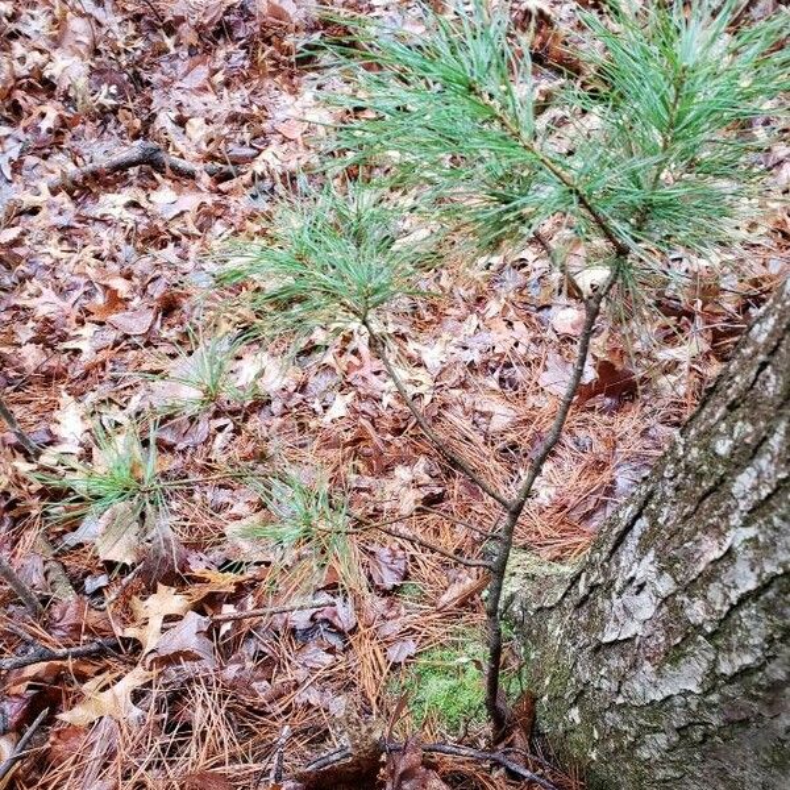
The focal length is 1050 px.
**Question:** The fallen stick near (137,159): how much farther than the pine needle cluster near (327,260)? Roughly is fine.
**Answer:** The additional distance from the camera to the fallen stick near (137,159), beyond the pine needle cluster near (327,260), is 1.2 m.

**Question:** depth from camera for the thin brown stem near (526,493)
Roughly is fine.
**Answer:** Along the camera's viewing axis, the thin brown stem near (526,493) is 0.9 m out.

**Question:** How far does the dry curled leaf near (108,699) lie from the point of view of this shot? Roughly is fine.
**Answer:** The distance between the lens and the dry curled leaf near (108,699) is 1.2 m.

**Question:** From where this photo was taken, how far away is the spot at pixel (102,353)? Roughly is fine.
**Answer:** The depth of the spot at pixel (102,353) is 1.7 m.

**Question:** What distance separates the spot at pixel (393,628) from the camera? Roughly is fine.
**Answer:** The z-distance from the camera to the spot at pixel (393,628) is 1.2 m.

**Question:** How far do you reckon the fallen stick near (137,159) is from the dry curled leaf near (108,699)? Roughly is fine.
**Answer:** Measured in 3D, the distance from the fallen stick near (137,159) to the dry curled leaf near (108,699) is 1.2 m.

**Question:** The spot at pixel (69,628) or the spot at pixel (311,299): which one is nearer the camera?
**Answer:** The nearer to the camera, of the spot at pixel (69,628) and the spot at pixel (311,299), is the spot at pixel (311,299).

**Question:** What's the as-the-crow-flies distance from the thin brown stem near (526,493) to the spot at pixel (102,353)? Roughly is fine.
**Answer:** Straight-line distance, the thin brown stem near (526,493) to the spot at pixel (102,353): 1.0 m.

